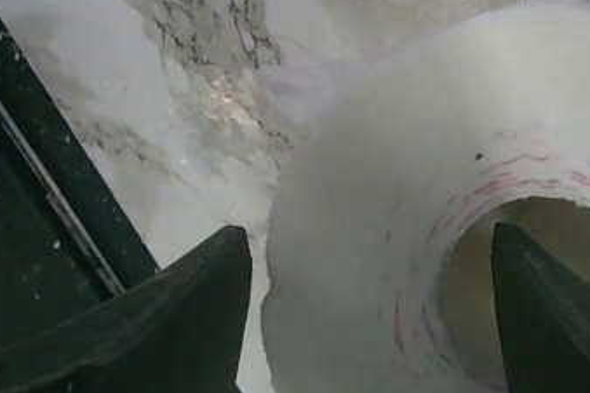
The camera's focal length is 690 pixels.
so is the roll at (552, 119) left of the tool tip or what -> Nope.
